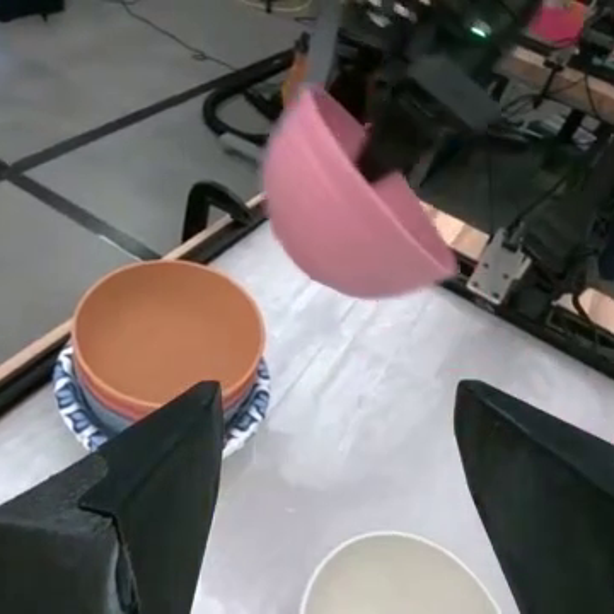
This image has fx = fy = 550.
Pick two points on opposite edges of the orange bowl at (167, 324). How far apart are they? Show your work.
True size: about 15.4 cm
Edges: (75, 349), (262, 324)
Apparent size = sqrt((262 - 75)^2 + (349 - 324)^2) = 189 px
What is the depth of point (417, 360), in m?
0.664
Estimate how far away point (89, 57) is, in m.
2.877
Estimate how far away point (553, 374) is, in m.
0.700
